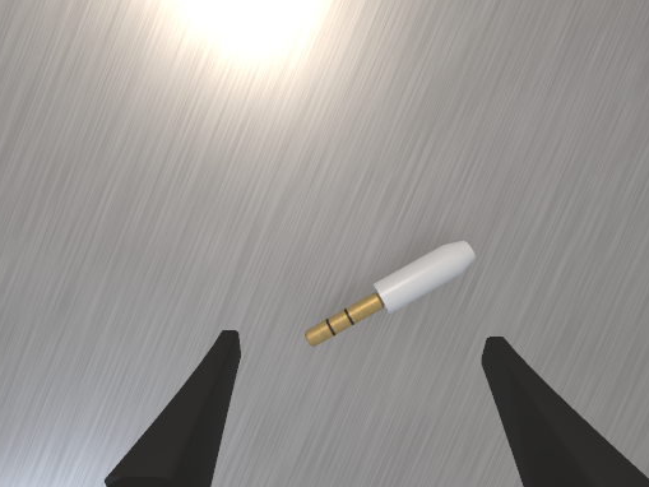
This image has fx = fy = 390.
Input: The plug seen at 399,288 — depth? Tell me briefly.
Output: 133 millimetres from the camera.
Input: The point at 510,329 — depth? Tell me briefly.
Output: 147 millimetres from the camera.
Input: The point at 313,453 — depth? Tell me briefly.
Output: 149 millimetres from the camera.
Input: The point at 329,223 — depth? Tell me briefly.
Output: 143 millimetres from the camera.
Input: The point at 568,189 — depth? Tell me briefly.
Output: 143 millimetres from the camera.
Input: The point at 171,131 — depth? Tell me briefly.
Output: 139 millimetres from the camera.
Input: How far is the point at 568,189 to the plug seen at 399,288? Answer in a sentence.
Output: My estimate is 75 millimetres.
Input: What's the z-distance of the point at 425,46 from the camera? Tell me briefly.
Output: 138 millimetres.
